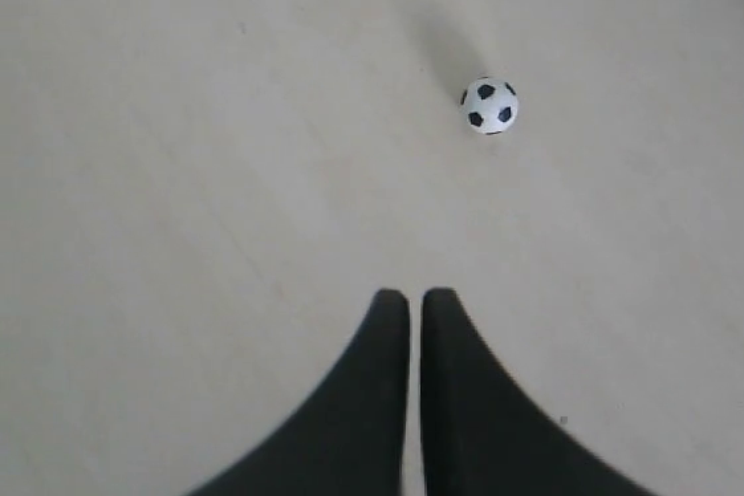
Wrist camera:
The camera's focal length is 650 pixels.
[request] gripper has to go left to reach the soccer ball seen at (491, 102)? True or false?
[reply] False.
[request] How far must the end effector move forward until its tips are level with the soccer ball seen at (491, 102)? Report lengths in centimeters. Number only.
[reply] 27.7
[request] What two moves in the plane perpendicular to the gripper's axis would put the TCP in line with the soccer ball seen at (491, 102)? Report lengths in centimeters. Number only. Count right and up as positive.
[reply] 4.5, -3.2
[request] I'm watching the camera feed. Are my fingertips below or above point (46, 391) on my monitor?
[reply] Above.
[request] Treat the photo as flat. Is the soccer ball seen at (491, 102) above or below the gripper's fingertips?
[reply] Above.
